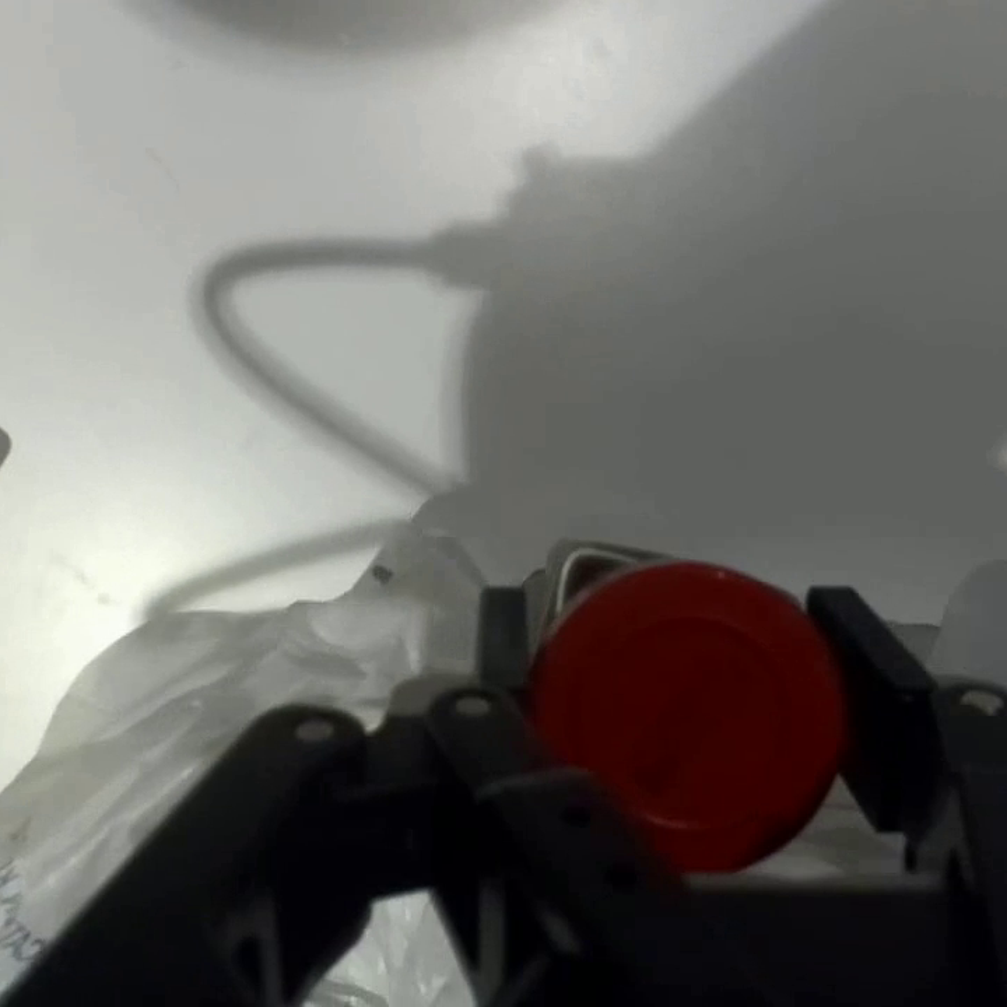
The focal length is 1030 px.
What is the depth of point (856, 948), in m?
0.088
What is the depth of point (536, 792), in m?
0.100
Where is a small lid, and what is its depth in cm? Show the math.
Location: (686, 694)
Opposite edges: (586, 596), (816, 809)
Span in pixels = sqrt((816 - 586)**2 + (809 - 596)**2) = 313 px
Physical span ~ 4.2 cm
Distance = focal length * physical span / span in pixels = 1030 * 4.2 / 313 = 13.8 cm
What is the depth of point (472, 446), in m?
0.258
